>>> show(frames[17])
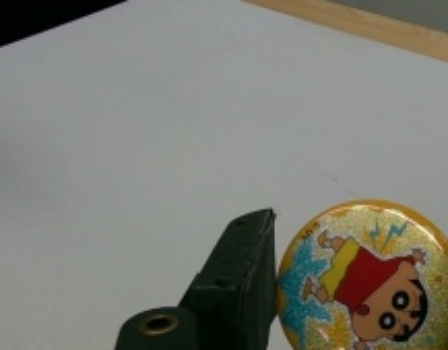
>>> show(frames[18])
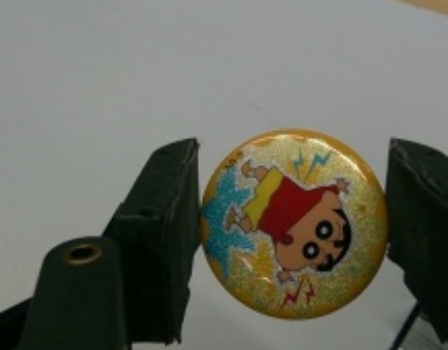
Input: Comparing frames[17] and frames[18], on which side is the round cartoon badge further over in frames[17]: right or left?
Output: Right.
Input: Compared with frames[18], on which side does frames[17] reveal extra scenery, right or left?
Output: Left.
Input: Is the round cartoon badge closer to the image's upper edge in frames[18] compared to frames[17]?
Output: Yes.
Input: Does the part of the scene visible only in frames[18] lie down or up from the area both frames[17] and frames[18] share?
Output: Down.
